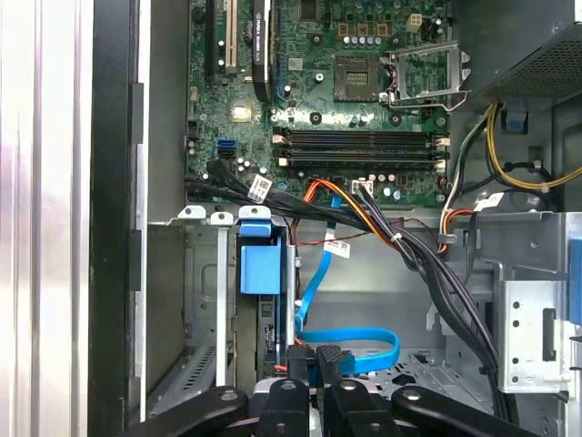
Write the position of the square chip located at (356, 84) relative to the camera as x, y, z, in cm, using the axes x right, y down, z forward.
(6.3, -13.1, 33.8)

